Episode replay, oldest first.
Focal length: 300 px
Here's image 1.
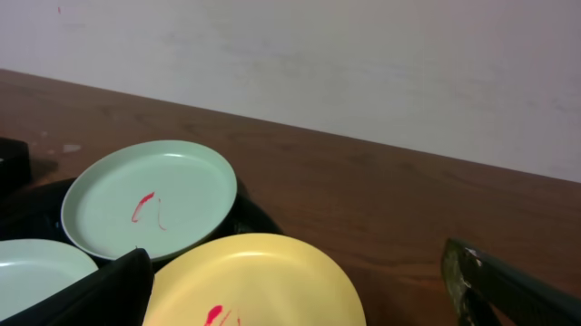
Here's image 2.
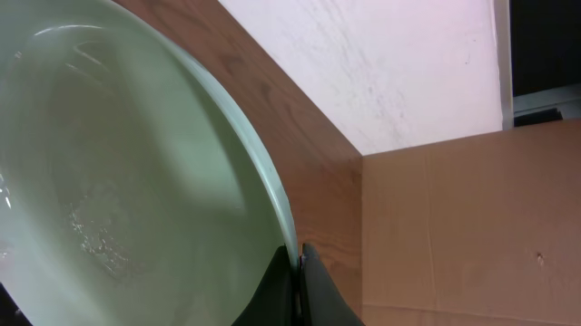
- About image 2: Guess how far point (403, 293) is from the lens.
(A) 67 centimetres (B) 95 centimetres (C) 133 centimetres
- A
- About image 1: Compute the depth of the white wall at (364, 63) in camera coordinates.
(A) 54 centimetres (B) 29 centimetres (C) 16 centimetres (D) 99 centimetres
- A
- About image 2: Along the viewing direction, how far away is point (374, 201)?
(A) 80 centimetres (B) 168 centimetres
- A
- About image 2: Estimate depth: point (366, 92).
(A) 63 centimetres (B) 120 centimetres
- A
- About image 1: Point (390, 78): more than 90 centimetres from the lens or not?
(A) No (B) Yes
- A
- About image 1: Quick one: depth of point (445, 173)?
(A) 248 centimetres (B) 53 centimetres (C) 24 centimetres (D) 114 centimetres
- B
